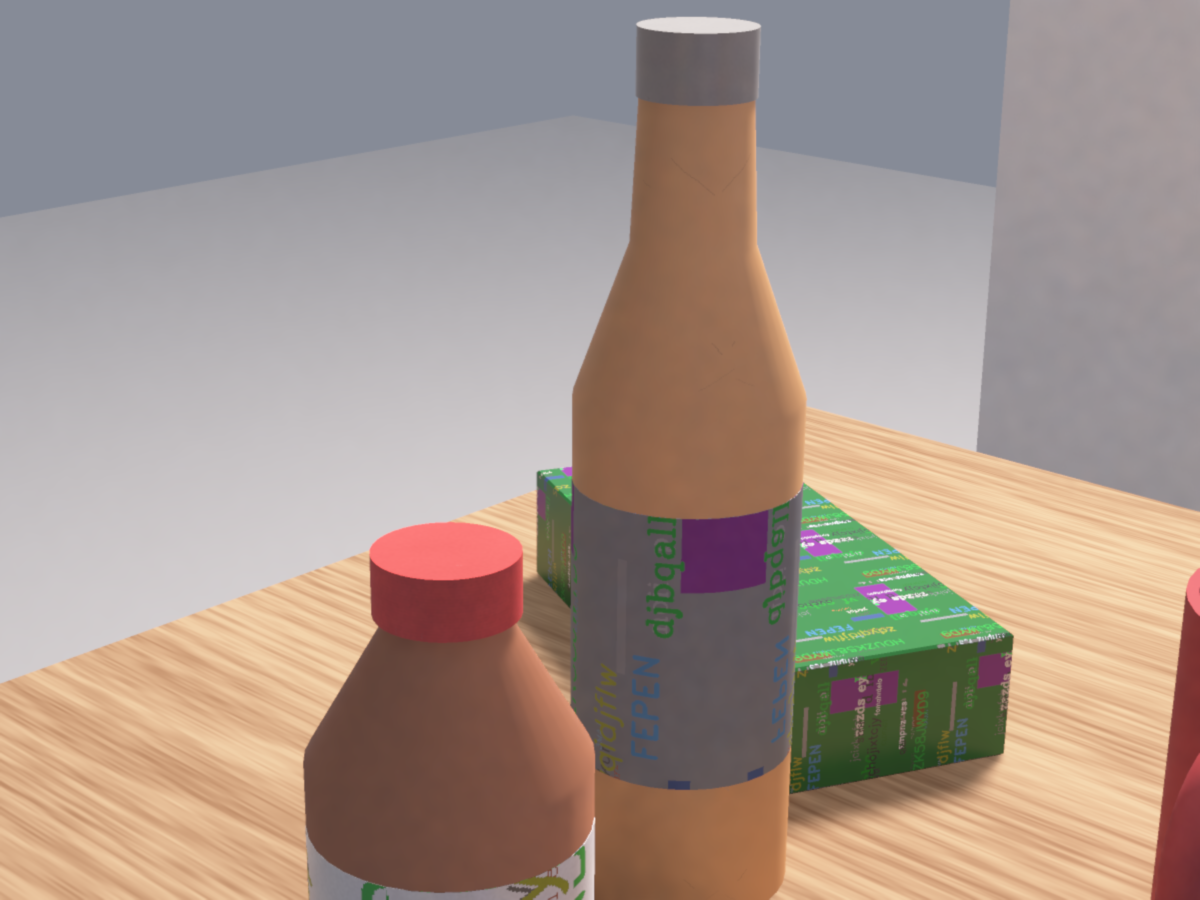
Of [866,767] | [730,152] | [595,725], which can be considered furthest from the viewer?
[866,767]

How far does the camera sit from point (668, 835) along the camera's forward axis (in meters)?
0.525

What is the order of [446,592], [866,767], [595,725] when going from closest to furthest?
[446,592], [595,725], [866,767]

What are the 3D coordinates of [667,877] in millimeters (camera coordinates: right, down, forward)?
(18, 112, 529)

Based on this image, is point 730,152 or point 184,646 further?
point 184,646

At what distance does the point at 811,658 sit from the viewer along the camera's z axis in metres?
0.592

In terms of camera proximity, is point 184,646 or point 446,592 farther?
point 184,646

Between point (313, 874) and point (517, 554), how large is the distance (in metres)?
0.078

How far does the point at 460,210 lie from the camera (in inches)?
211.21

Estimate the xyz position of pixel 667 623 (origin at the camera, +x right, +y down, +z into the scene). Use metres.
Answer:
(0.017, 0.043, 0.505)

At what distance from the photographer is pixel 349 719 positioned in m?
0.394

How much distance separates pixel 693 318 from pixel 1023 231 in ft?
2.069

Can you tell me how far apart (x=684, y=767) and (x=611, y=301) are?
0.121 metres

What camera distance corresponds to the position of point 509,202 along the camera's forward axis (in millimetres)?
5464

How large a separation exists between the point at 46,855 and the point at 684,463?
0.720ft

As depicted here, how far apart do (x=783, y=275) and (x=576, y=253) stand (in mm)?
528

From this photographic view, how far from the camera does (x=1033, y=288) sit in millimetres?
1083

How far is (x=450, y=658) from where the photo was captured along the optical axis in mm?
387

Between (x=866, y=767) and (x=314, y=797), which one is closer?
(x=314, y=797)

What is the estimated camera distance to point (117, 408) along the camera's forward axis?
375.0 cm

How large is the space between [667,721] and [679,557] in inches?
1.79

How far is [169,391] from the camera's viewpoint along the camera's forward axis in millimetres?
3851

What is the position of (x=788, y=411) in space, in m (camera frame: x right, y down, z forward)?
(0.047, -0.010, 0.499)
